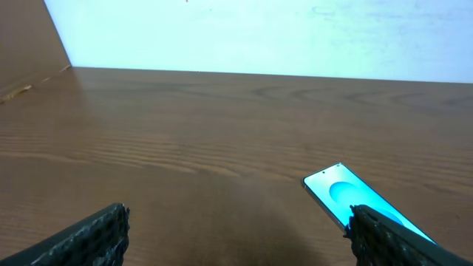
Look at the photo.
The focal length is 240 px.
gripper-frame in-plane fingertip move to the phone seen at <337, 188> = Right 4.8 inches, then down 4.7 inches.
